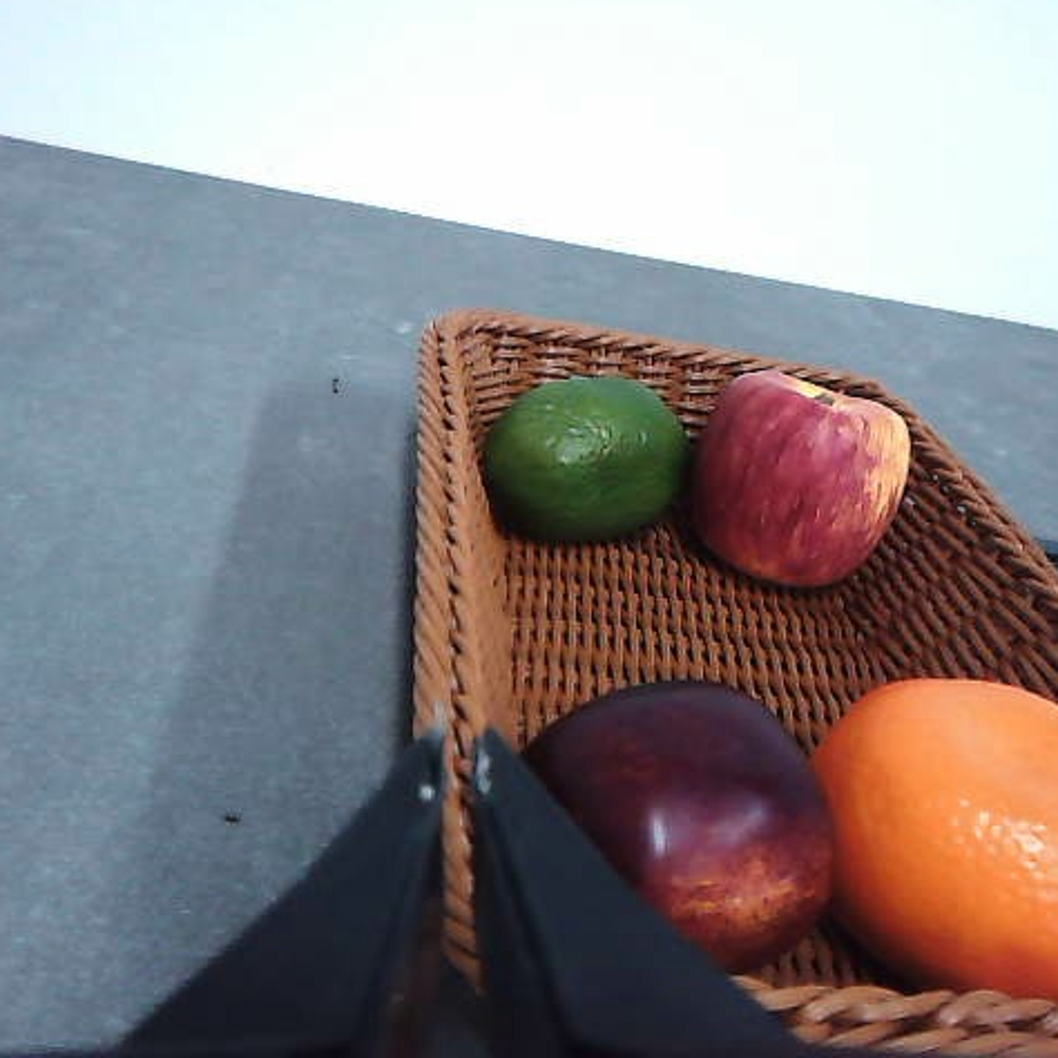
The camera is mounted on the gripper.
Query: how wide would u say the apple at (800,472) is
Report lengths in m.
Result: ~0.068 meters
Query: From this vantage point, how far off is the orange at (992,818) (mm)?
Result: ~209 millimeters
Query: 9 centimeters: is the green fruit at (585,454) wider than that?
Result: No
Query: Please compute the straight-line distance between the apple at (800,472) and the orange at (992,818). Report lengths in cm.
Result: ~14.5 centimeters
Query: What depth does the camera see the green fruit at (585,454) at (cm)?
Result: ~33.5 centimeters
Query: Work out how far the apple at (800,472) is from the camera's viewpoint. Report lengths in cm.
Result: ~33.2 centimeters
